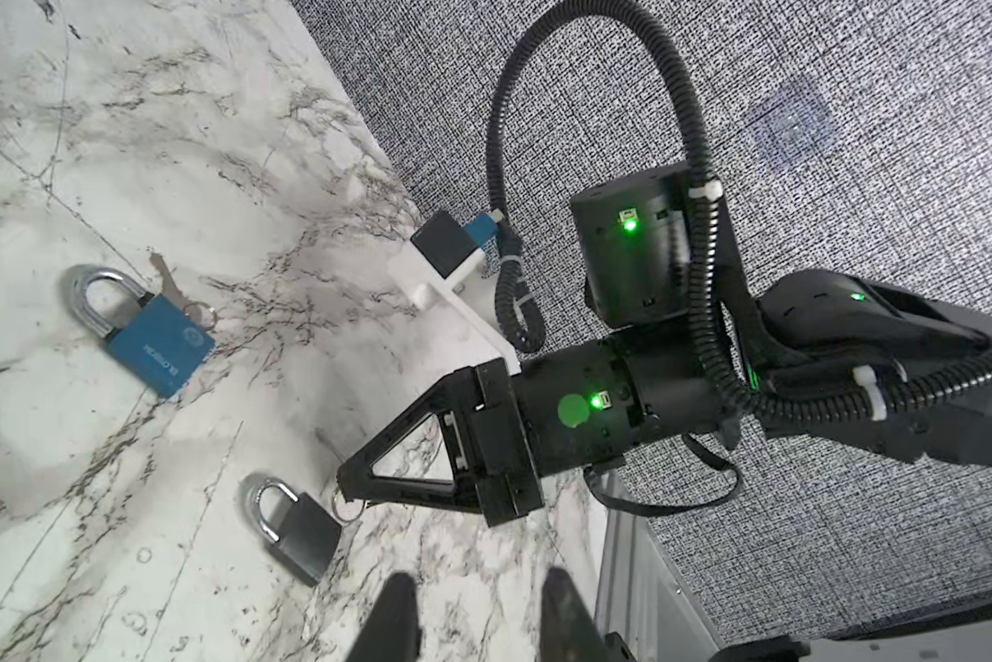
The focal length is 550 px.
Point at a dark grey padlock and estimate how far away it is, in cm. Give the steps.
Location: (306, 534)
Endpoints: (254, 488), (329, 560)
Size in the image = √((329 - 254)² + (560 - 488)²) = 104 px
Physical size ≈ 5.0 cm
Depth = focal length · physical size / size in the image = 550 · 5.0 / 104 = 26.4 cm
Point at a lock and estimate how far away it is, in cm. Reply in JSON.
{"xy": [164, 346], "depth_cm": 25.4}
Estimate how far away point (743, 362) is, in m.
0.25
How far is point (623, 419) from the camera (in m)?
0.27
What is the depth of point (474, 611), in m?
0.35
